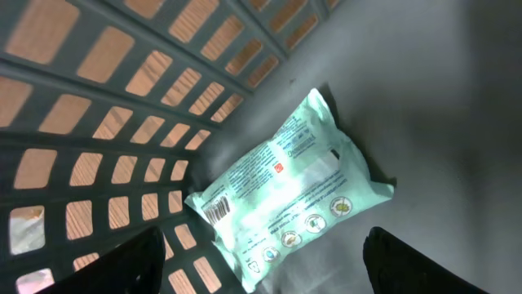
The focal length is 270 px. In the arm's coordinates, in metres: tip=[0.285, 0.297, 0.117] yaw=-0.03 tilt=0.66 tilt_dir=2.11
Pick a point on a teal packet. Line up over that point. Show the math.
Teal packet: pixel (296, 186)
Spot straight below the gripper: (307, 212)
Offset right in the image ≈ -0.006 m
Offset up in the image ≈ 0.016 m
Image right, in the arm's axes = (cos(yaw), sin(yaw)) = (cos(-0.03), sin(-0.03)) = (1.000, -0.030)
Image up, in the arm's axes = (-sin(yaw), cos(yaw)) = (0.030, 1.000)
Move = offset right · image right + offset up · image up = -0.006 · (1.000, -0.030) + 0.016 · (0.030, 1.000) = (-0.006, 0.016) m
Goal = tip + move = (0.285, 0.297) + (-0.006, 0.016) = (0.279, 0.313) m
Length of the move = √((-0.006)² + 0.016²) = 0.017 m
Lined up to begin with (within 0.02 m)? 0.017 < 0.02, so yes
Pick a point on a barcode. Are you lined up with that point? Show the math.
Barcode: pixel (218, 211)
Spot straight below the gripper: (307, 212)
Offset right in the image ≈ -0.066 m
Offset up in the image ≈ -0.004 m
Image right, in the arm's axes = (cos(yaw), sin(yaw)) = (cos(-0.03), sin(-0.03)) = (1.000, -0.030)
Image up, in the arm's axes = (-sin(yaw), cos(yaw)) = (0.030, 1.000)
Move = offset right · image right + offset up · image up = -0.066 · (1.000, -0.030) + (-0.004) · (0.030, 1.000) = (-0.066, -0.002) m
Goal = tip + move = (0.285, 0.297) + (-0.066, -0.002) = (0.219, 0.295) m
Length of the move = √((-0.066)² + (-0.002)²) = 0.066 m
Lined up (within 0.02 m)? 0.066 ≥ 0.02, so no
